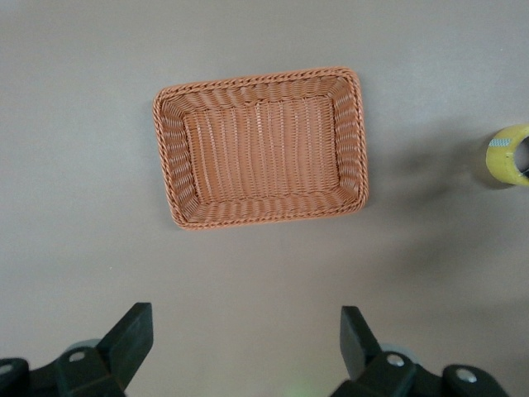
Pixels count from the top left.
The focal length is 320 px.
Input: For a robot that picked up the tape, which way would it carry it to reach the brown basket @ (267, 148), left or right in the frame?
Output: left
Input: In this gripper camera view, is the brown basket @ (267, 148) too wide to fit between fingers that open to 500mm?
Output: no
